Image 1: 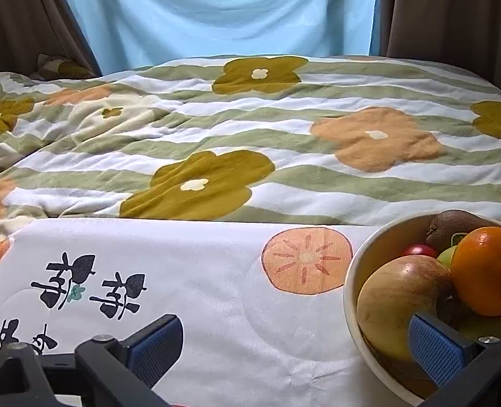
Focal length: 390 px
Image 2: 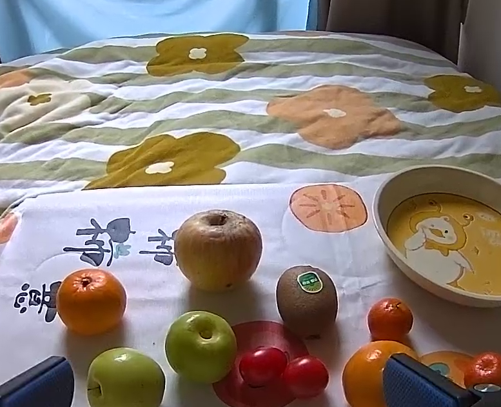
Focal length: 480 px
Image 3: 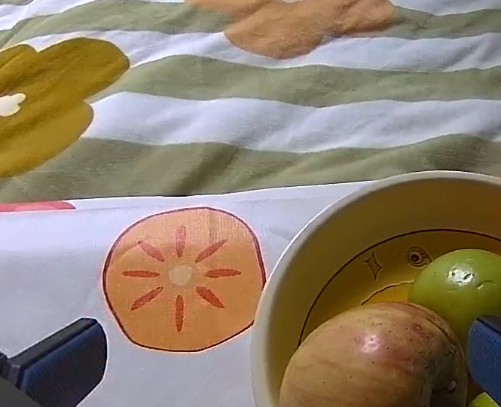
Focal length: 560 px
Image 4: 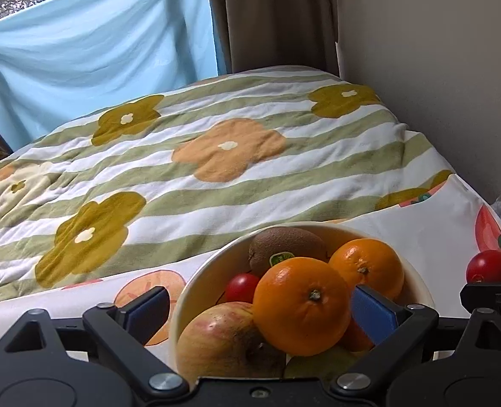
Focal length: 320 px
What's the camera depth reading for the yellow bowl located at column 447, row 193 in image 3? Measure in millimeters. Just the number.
277

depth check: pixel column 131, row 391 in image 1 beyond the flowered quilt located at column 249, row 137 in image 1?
No.

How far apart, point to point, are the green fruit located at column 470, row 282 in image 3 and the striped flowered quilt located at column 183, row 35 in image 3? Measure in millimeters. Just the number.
562

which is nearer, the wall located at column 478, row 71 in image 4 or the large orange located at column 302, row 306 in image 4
large orange

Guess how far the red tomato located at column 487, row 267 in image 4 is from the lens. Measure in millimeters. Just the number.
141

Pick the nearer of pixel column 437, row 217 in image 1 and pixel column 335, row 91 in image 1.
pixel column 437, row 217 in image 1

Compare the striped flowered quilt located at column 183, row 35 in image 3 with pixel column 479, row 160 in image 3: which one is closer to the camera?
pixel column 479, row 160 in image 3

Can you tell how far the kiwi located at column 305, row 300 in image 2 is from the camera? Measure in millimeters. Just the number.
364

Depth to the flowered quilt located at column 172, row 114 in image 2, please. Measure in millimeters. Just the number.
1043

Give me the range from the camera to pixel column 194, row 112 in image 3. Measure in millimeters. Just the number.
599

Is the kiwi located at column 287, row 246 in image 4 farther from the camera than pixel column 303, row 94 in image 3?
No.

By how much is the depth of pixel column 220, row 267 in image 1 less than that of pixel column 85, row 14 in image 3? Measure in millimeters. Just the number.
371

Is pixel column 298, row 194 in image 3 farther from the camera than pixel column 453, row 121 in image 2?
No.

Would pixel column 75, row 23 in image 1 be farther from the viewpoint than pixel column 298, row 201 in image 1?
Yes.

